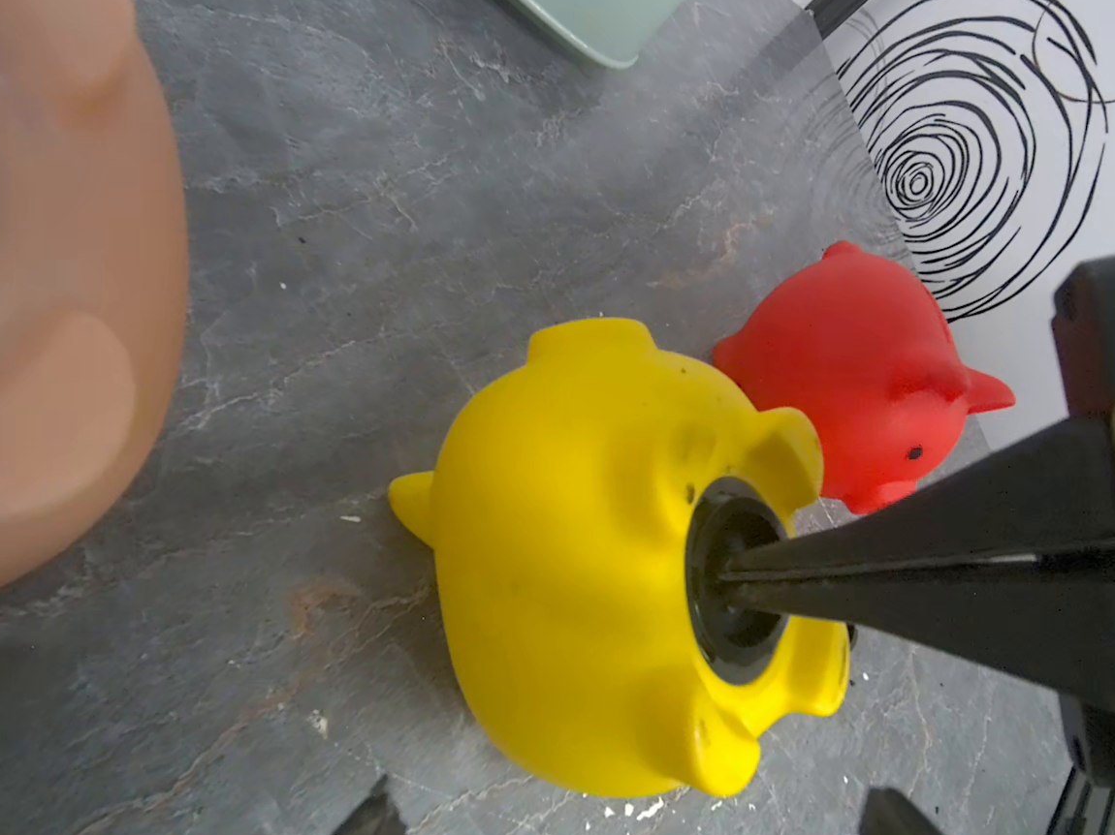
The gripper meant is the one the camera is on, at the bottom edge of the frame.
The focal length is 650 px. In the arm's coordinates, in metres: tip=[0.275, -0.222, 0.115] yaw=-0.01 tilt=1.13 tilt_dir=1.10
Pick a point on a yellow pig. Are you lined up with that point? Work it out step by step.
Yellow pig: pixel (573, 560)
Spot straight below the gripper: (338, 810)
Gap right in the picture ≈ 0.008 m
Gap up in the picture ≈ 0.043 m
Picture right, in the arm's axes = (cos(yaw), sin(yaw)) = (cos(-0.01), sin(-0.01)) = (1.000, -0.010)
Picture up, in the arm's axes = (-sin(yaw), cos(yaw)) = (0.010, 1.000)
Move = gap right * picture right + gap up * picture up = 0.008 * (1.000, -0.010) + 0.043 * (0.010, 1.000) = (0.008, 0.043) m
Goal = tip + move = (0.275, -0.222) + (0.008, 0.043) = (0.283, -0.179) m
Length of the move = sqrt(0.008^2 + 0.043^2) = 0.044 m
Lined up (within 0.02 m)? 0.044 >= 0.02, so no
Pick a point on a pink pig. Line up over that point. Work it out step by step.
Pink pig: pixel (8, 311)
Spot straight below the gripper: (338, 810)
Gap right in the picture ≈ -0.086 m
Gap up in the picture ≈ 0.051 m
Picture right, in the arm's axes = (cos(yaw), sin(yaw)) = (cos(-0.01), sin(-0.01)) = (1.000, -0.010)
Picture up, in the arm's axes = (-sin(yaw), cos(yaw)) = (0.010, 1.000)
Move = gap right * picture right + gap up * picture up = -0.086 * (1.000, -0.010) + 0.051 * (0.010, 1.000) = (-0.085, 0.052) m
Goal = tip + move = (0.275, -0.222) + (-0.085, 0.052) = (0.190, -0.170) m
Length of the move = sqrt((-0.085)^2 + 0.052^2) = 0.100 m
Already lined up (within 0.02 m)? 0.100 >= 0.02, so no
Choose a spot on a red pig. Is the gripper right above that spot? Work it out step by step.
Red pig: pixel (843, 371)
Spot straight below the gripper: (338, 810)
Gap right in the picture ≈ 0.162 m
Gap up in the picture ≈ 0.161 m
Picture right, in the arm's axes = (cos(yaw), sin(yaw)) = (cos(-0.01), sin(-0.01)) = (1.000, -0.010)
Picture up, in the arm's axes = (-sin(yaw), cos(yaw)) = (0.010, 1.000)
Move = gap right * picture right + gap up * picture up = 0.162 * (1.000, -0.010) + 0.161 * (0.010, 1.000) = (0.164, 0.159) m
Goal = tip + move = (0.275, -0.222) + (0.164, 0.159) = (0.439, -0.063) m
Length of the move = sqrt(0.164^2 + 0.159^2) = 0.228 m
Lined up (within 0.02 m)? 0.228 >= 0.02, so no
